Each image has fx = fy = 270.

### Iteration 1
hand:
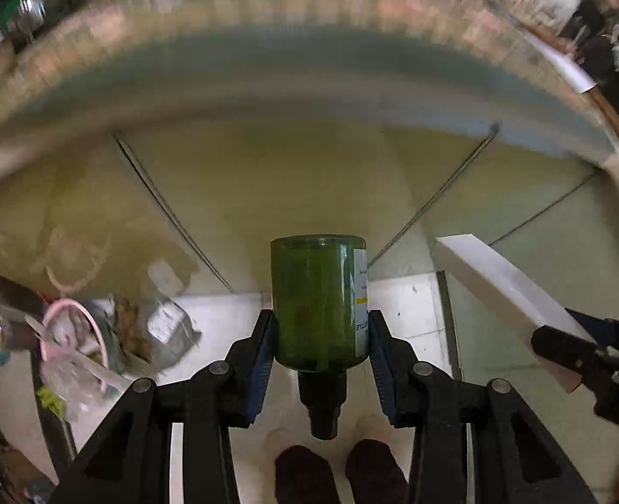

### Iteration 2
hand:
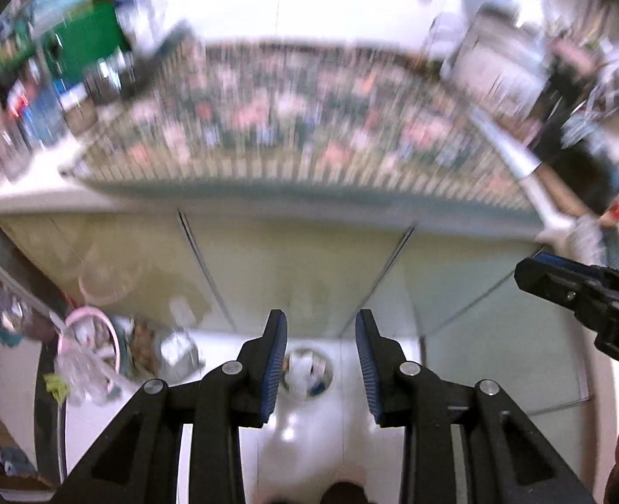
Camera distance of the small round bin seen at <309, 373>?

The camera is 0.804 m from the small round bin seen at <309, 373>.

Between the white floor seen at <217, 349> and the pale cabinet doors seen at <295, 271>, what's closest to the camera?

The closer one is the pale cabinet doors.

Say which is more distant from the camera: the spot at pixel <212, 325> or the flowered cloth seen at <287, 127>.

The spot at pixel <212, 325> is deeper.

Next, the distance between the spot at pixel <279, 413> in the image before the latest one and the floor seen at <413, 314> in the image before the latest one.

My estimate is 0.541 m.

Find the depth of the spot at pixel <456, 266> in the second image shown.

The spot at pixel <456, 266> in the second image shown sits about 0.467 m away.

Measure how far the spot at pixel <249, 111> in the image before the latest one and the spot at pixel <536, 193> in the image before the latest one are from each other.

About 0.456 m.

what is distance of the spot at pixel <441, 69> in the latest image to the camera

Depth: 0.516 m.

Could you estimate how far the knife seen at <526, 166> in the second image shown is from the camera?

The knife seen at <526, 166> in the second image shown sits about 0.367 m away.

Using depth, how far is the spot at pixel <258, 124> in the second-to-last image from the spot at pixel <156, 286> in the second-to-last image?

0.583 m or so.

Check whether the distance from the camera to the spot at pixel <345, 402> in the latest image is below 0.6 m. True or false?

false

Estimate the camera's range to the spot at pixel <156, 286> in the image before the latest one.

Around 0.604 m.

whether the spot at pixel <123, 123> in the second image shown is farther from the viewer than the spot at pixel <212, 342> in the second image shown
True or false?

false

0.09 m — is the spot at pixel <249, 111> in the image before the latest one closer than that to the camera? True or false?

false

